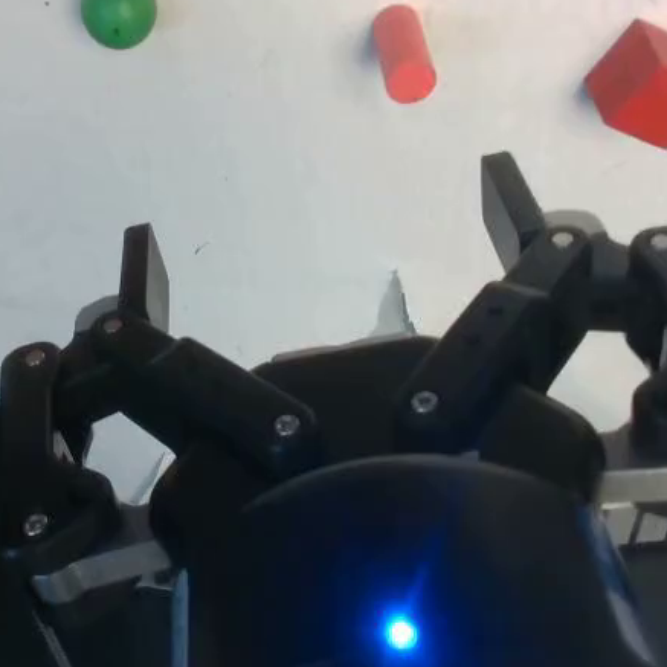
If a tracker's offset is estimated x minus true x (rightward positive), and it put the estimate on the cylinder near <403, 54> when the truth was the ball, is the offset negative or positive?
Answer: Positive.
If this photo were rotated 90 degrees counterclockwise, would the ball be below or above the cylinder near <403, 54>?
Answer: Below.
